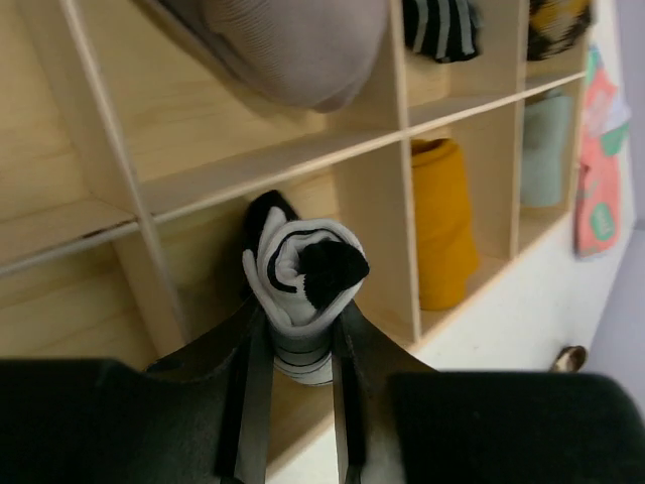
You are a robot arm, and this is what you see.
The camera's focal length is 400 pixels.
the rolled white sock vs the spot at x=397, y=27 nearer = rolled white sock
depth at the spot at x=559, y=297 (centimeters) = 53.1
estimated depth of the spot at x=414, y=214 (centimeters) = 19.3
